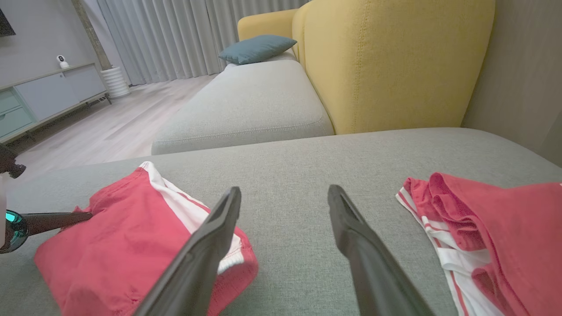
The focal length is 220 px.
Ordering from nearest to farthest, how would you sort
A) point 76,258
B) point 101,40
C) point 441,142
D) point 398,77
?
1. point 76,258
2. point 441,142
3. point 398,77
4. point 101,40

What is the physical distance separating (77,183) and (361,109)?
62.5 cm

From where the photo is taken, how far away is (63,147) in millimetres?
1639

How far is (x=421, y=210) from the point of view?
0.220 metres

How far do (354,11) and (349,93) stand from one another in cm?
16.7

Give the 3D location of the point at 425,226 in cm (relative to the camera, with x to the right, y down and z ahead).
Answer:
(14.2, 5.0, 21.0)

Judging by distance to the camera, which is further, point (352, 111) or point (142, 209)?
point (352, 111)

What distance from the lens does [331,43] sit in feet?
2.038

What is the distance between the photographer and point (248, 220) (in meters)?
0.259

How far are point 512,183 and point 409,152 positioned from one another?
13.2 cm

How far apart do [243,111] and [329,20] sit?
369mm

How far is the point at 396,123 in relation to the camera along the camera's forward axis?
20.78 inches

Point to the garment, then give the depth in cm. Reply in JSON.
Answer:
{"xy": [123, 245], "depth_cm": 20.7}

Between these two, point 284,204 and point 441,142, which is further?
point 441,142

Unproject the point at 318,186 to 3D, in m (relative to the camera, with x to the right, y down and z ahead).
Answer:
(0.051, 0.015, 0.293)

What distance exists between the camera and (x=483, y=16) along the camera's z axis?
401 millimetres

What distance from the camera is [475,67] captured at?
1.499 ft

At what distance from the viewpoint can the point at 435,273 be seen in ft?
0.616
